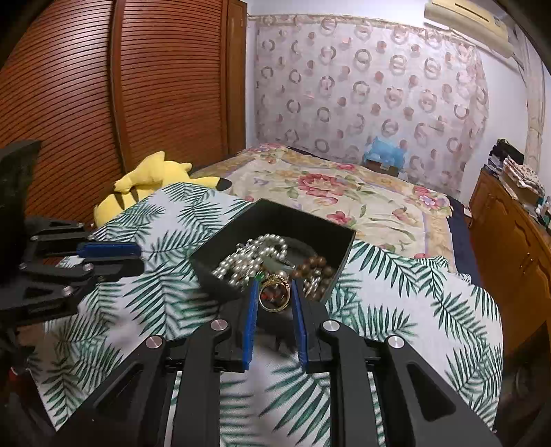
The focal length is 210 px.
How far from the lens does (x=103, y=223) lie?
51.4 cm

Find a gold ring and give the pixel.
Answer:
(273, 299)

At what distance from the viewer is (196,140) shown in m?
1.11

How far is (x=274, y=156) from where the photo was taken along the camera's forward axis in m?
1.34

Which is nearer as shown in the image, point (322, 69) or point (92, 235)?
point (92, 235)

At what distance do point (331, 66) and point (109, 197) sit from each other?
195.9cm

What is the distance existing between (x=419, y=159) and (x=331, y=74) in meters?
1.10

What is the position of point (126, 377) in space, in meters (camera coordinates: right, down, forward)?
(-0.051, 0.052, 0.044)

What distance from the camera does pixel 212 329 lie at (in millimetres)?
73

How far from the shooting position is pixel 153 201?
38.6 centimetres

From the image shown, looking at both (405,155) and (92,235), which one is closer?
(92,235)

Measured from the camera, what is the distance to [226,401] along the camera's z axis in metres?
0.13

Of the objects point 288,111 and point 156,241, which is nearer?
point 156,241

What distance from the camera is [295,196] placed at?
0.97m

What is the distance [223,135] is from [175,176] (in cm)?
72.3

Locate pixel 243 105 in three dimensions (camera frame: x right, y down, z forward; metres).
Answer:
(-0.343, -1.293, 2.052)

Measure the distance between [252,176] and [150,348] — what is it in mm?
1088

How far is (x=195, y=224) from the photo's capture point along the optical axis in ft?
1.06
